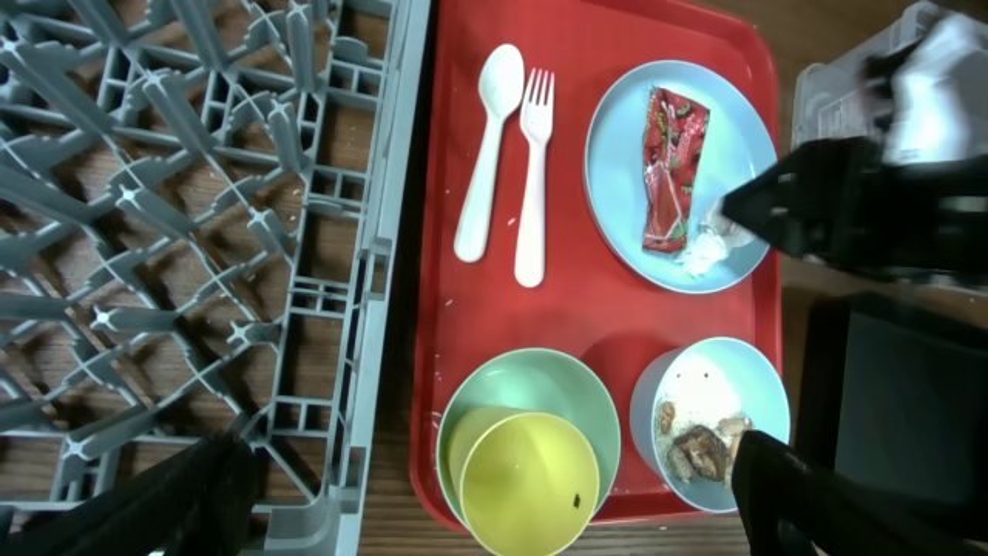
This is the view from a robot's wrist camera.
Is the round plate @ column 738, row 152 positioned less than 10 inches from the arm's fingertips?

no

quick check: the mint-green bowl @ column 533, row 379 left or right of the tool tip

right

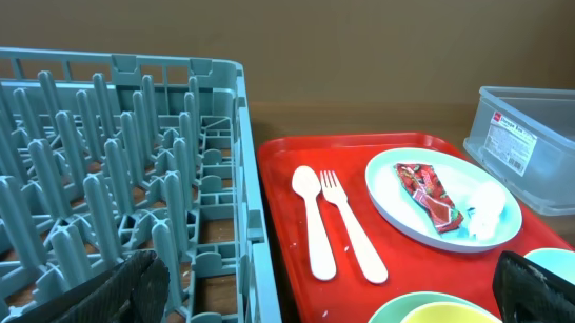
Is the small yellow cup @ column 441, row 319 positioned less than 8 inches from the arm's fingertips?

yes

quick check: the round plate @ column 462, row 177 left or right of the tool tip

right

